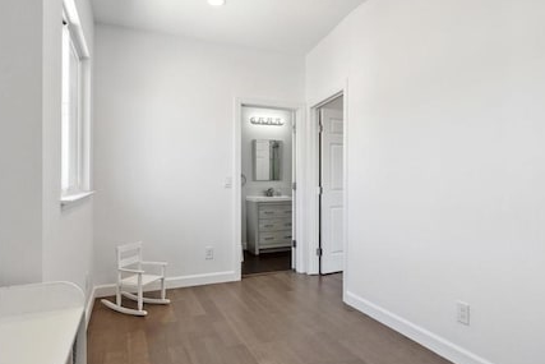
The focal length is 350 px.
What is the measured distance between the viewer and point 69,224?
6.54ft

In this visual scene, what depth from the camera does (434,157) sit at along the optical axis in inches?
89.9

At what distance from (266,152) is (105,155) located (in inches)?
105

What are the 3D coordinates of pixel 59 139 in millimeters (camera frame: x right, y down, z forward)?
(-992, -196, 1665)

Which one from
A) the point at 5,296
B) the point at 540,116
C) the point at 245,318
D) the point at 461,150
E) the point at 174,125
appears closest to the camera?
the point at 5,296

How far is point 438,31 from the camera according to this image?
88.6 inches

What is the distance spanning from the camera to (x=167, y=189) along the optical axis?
140 inches

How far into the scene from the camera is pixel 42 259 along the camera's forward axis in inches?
52.5

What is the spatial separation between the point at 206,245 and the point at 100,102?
1716 mm

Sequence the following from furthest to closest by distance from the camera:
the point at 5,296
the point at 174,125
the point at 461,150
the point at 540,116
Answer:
the point at 174,125, the point at 461,150, the point at 540,116, the point at 5,296

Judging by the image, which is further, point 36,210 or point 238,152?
point 238,152

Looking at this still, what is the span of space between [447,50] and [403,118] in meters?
0.52

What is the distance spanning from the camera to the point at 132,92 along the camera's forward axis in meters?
3.43

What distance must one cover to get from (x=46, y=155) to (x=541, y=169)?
2183 millimetres

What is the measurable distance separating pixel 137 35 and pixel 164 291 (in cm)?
245

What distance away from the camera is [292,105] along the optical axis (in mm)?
4070

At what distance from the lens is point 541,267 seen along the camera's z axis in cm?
167

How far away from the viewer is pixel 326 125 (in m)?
4.11

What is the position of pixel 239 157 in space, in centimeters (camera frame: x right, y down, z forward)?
(-36, -26, 381)

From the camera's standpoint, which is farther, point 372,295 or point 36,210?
point 372,295

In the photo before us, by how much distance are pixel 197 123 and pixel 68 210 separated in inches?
75.7

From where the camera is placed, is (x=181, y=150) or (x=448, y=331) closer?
(x=448, y=331)

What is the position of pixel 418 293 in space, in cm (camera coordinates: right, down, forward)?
(99, 76, 240)
